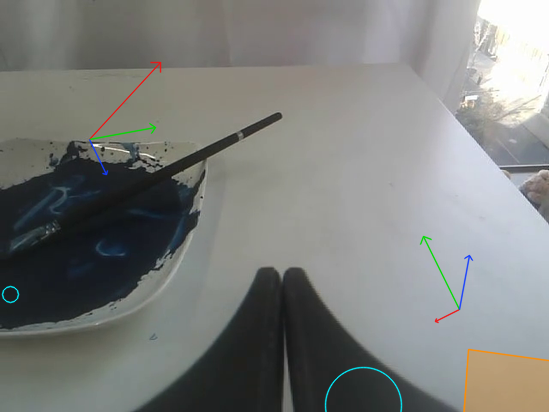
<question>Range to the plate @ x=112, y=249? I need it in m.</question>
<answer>0.351 m.</answer>
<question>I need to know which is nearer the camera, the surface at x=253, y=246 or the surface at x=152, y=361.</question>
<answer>The surface at x=152, y=361.</answer>
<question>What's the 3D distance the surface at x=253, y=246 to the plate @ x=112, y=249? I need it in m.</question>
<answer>0.117 m.</answer>
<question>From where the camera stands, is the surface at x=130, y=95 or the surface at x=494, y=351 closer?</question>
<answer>The surface at x=494, y=351.</answer>
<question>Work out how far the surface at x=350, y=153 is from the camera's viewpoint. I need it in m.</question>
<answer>0.481 m.</answer>
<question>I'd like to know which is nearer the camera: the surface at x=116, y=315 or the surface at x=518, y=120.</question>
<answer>The surface at x=116, y=315.</answer>
